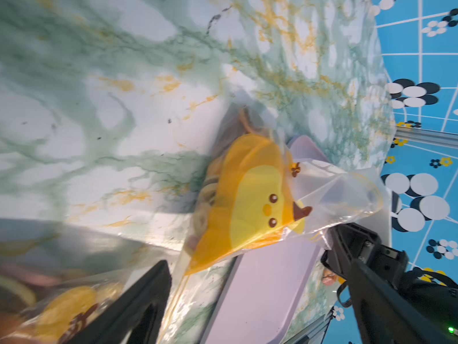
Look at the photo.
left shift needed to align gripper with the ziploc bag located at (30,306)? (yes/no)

Yes

